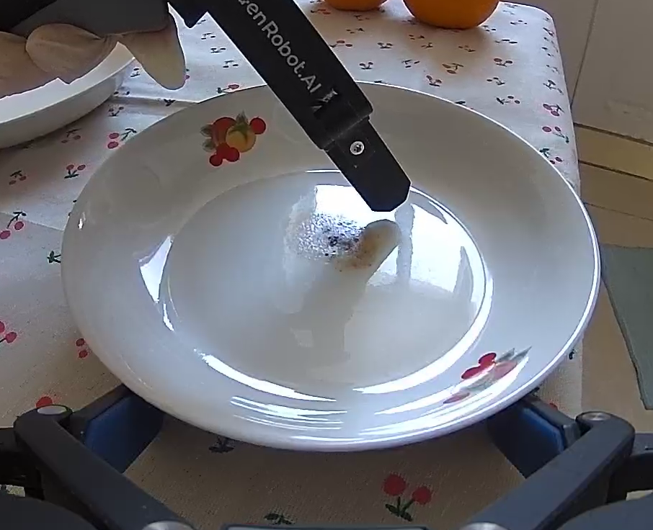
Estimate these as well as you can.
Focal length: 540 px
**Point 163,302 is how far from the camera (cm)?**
Roughly 16.0 centimeters

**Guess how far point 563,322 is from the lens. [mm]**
Roughly 130 millimeters

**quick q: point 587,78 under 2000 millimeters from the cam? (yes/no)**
Yes

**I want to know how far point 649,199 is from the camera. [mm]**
Roughly 1096 millimeters

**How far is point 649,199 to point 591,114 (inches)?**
Roughly 9.6 inches

